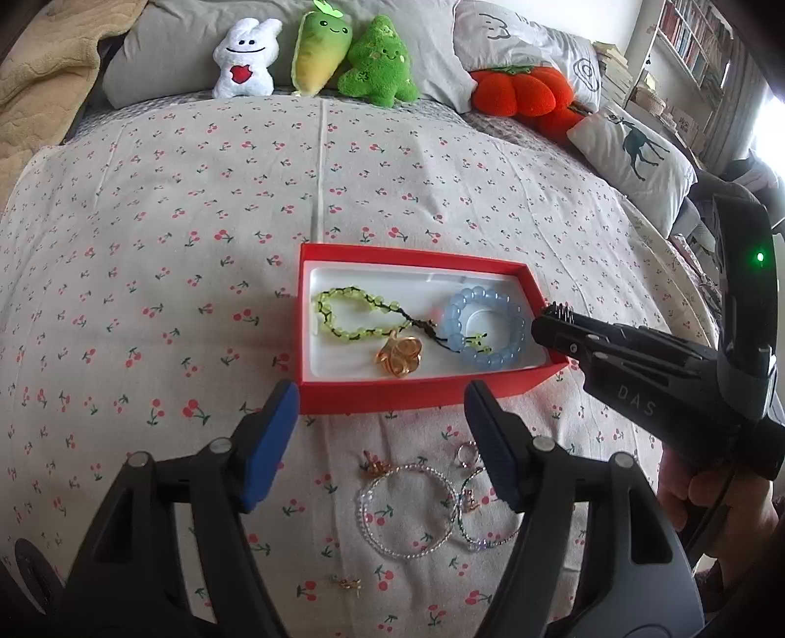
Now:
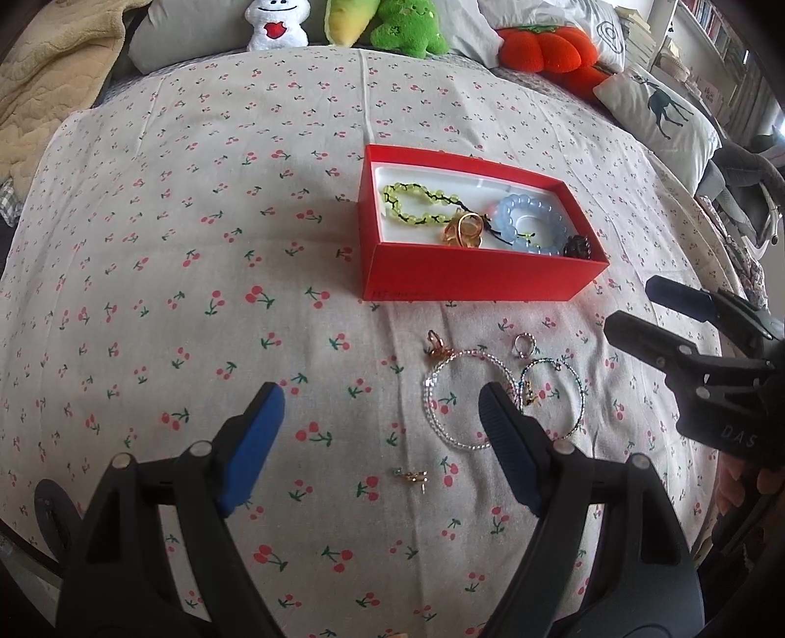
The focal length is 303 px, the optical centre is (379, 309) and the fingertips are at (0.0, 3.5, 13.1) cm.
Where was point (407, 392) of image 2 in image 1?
[341, 510]
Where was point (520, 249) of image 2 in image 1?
[465, 361]
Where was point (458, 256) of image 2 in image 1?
[389, 388]
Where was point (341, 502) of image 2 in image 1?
[282, 600]
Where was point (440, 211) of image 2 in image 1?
[378, 322]
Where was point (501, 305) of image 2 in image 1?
[447, 410]
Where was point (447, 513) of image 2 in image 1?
[383, 611]
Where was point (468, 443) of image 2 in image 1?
[403, 553]
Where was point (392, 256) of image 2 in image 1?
[316, 393]
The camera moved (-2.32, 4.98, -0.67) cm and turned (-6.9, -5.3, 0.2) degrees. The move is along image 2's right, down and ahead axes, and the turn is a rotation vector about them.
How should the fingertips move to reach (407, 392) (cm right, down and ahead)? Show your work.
In image 1: (341, 510)
Lens distortion: too large to triangulate
Depth by eye: about 16.7 cm
Right of the camera = (x - centre x) * depth / focal length = (407 - 379) * 16.7 / 303 = 1.5 cm
Down from the camera = (y - centre y) * depth / focal length = (392 - 309) * 16.7 / 303 = 4.6 cm
Offset = (right, down, depth) - fingertips = (1.5, 4.6, 16.7) - (0.0, 3.5, 13.1) = (1.5, 1.1, 3.6) cm
If I closed now, would that point be between the fingertips? no
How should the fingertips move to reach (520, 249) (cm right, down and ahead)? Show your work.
In image 1: (465, 361)
Lens distortion: too large to triangulate
Depth by eye: about 18.5 cm
Right of the camera: about 9.5 cm
Down from the camera: about -4.1 cm
Offset = (right, down, depth) - fingertips = (9.5, -4.1, 18.5) - (0.0, 3.5, 13.1) = (9.5, -7.6, 5.4) cm
If I closed now, would that point be between the fingertips? no
